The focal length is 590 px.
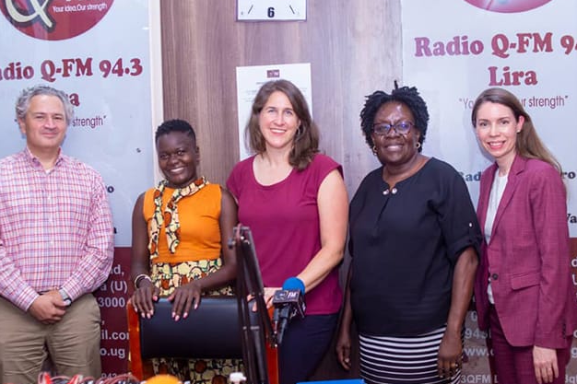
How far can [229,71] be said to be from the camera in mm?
2946

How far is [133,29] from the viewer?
2985mm

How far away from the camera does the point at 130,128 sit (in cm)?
303

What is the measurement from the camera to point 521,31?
2805 mm

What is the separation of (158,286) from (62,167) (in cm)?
85

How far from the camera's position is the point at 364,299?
2.28 metres

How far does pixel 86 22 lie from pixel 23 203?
101cm

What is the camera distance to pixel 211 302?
2.01 m

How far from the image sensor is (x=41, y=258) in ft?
8.57

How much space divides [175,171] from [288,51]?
90 centimetres

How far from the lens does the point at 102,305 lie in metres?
3.06

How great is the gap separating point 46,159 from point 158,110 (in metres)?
0.59

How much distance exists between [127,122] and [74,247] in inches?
28.6

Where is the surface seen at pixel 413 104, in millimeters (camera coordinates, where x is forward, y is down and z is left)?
(2328, -343, -490)

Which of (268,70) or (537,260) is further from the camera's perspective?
(268,70)

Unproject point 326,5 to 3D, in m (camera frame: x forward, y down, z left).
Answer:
(2.89, -0.91, -0.19)

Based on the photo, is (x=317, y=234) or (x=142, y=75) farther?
(x=142, y=75)

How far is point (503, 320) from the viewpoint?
2.22 m

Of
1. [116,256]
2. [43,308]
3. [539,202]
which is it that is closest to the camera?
[539,202]

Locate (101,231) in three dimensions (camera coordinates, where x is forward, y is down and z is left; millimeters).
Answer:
(2724, 185, 869)

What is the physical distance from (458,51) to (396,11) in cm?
35

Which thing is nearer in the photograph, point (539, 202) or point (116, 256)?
point (539, 202)

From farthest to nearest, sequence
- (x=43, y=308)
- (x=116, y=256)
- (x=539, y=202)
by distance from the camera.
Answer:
(x=116, y=256) > (x=43, y=308) > (x=539, y=202)
